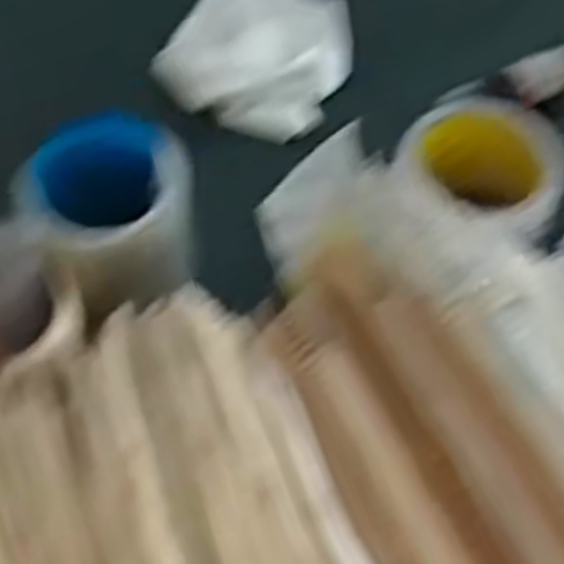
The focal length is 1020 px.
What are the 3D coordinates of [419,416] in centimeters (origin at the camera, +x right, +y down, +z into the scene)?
(7.2, 7.0, 53.4)

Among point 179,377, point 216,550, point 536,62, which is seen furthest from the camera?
point 536,62

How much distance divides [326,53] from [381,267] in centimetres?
24.3

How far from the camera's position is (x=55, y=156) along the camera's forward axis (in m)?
0.598

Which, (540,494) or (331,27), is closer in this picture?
(540,494)

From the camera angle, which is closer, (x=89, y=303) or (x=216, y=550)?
(x=216, y=550)

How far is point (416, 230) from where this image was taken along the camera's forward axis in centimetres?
58.0

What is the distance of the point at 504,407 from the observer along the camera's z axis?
52.5cm

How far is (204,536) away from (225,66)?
1.230 feet

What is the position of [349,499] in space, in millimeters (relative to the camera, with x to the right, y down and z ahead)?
(33, 106, 509)

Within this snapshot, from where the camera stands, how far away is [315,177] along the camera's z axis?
0.640 metres

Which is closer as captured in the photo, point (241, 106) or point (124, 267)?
point (124, 267)

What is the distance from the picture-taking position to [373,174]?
0.606 m

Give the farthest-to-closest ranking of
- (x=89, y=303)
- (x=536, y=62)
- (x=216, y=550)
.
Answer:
(x=536, y=62)
(x=89, y=303)
(x=216, y=550)

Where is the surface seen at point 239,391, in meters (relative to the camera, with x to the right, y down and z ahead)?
(-0.022, 0.057, 0.539)

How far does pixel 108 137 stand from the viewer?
23.79 inches

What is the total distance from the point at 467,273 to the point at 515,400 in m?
0.078

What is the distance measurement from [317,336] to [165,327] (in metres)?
0.082

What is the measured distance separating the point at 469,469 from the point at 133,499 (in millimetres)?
166

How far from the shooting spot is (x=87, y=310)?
1.997 feet

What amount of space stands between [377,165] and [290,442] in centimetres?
18.1

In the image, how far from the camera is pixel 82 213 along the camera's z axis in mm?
593

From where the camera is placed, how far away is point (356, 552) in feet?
1.616
